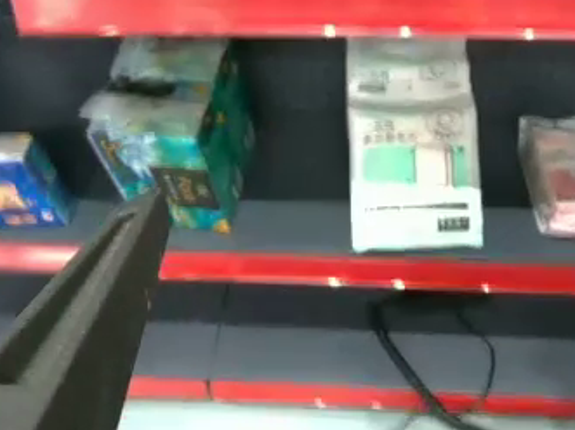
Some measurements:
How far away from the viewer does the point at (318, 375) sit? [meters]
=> 1.095
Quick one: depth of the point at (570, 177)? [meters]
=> 0.769
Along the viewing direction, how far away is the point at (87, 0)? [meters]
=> 0.502
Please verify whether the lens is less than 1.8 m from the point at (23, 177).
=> Yes.
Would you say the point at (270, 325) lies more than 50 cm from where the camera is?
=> Yes.
